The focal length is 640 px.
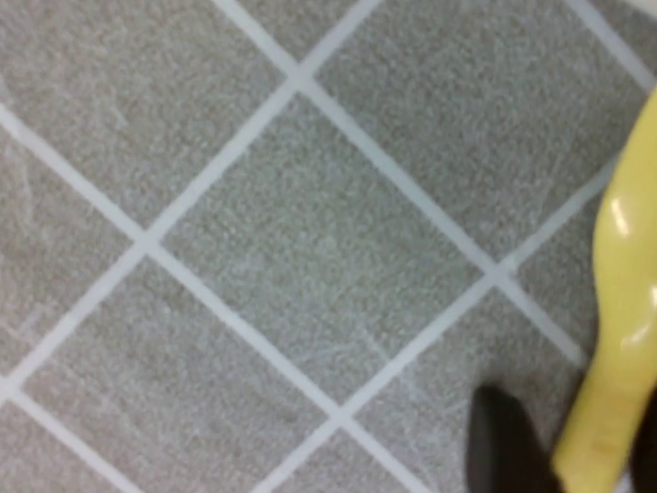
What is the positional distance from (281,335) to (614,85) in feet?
0.24

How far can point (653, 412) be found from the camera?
11.3 centimetres

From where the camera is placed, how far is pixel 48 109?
0.11 m

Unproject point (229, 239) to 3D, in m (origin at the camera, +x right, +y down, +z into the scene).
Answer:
(-0.018, -0.001, 0.115)

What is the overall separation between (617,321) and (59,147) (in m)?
0.10

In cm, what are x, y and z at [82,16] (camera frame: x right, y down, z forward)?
(-4.1, -3.8, 10.8)

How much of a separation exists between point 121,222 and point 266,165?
0.03 metres

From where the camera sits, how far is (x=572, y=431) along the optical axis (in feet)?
0.38

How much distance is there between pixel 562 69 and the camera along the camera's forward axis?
0.365 feet

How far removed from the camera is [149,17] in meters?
0.11

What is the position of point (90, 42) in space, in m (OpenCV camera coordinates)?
(-0.040, -0.034, 0.109)

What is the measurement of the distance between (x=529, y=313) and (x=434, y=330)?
0.02 m

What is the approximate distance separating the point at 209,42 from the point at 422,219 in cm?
4.7

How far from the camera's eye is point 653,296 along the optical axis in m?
0.11

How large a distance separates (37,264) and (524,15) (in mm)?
94

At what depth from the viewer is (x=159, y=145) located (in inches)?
4.42

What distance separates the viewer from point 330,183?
0.373 feet

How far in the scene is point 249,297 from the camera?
0.385ft
